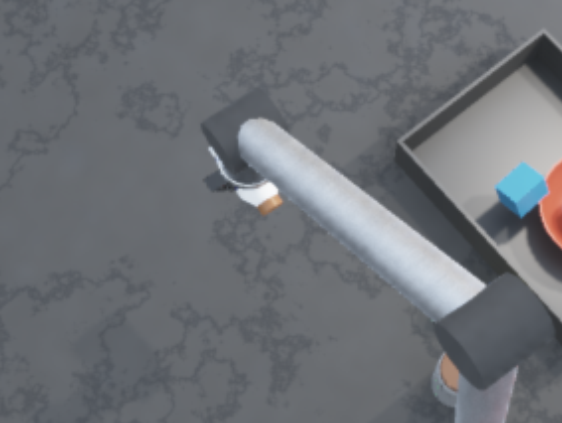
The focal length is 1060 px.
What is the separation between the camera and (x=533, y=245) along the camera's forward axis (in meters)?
1.587

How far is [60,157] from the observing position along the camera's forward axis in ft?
5.508

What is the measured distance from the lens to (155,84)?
5.628ft

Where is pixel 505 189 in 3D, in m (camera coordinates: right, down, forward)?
(0.329, -0.032, 1.537)

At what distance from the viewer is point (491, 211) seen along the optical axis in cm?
160.9

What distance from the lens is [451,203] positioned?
154.8 centimetres

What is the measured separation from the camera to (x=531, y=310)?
0.757m

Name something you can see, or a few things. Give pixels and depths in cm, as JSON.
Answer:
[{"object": "block", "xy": [521, 189], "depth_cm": 152.6}]

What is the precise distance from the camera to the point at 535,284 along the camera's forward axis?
1.565 meters

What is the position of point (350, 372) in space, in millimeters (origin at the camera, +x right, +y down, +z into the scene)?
(101, 235, 1537)

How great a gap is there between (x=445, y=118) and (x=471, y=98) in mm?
54

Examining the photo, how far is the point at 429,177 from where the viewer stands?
61.32 inches
